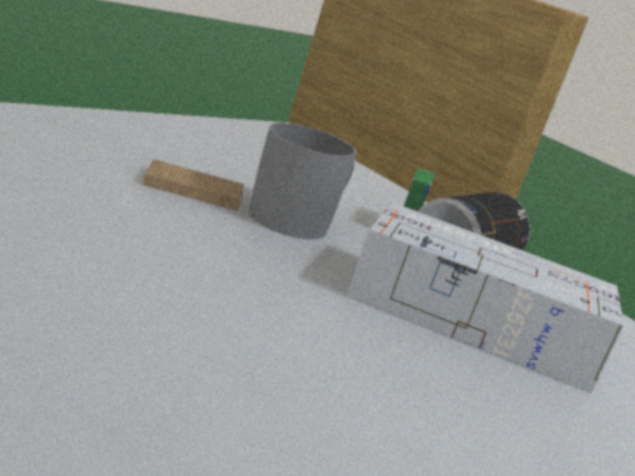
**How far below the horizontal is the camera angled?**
20°

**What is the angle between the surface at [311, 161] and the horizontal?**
90°

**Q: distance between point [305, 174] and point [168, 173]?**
5.5 inches

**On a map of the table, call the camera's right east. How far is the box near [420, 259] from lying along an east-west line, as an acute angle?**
16°

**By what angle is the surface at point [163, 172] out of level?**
2°

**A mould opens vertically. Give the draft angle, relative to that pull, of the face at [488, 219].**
49°

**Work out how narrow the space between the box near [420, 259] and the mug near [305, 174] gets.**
2.0 inches

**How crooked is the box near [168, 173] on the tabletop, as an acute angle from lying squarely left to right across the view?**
1°

